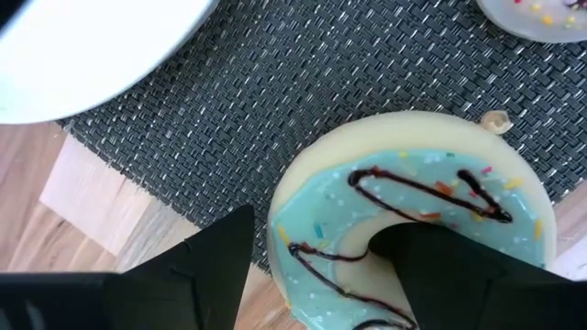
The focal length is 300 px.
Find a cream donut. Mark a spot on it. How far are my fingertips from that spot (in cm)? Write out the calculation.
Where the fingertips would meet: pixel (323, 220), depth: about 11.0 cm
Cream donut: pixel (404, 166), depth: about 7.5 cm
Ahead = object depth - fingertip depth = 7.5 - 11.0 = -3.5 cm
Right of the fingertips: about 1.7 cm
Down from the fingertips: about -2.0 cm
Straight-line distance = sqrt(ahead^2 + right^2 + down^2) = sqrt((-3.5)^2 + 1.7^2 + (-2.0)^2) = 4.4 cm
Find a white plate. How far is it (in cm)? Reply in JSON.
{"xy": [83, 47], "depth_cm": 8.4}
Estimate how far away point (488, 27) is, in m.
0.087
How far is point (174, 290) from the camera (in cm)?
5.2
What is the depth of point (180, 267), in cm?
6.2
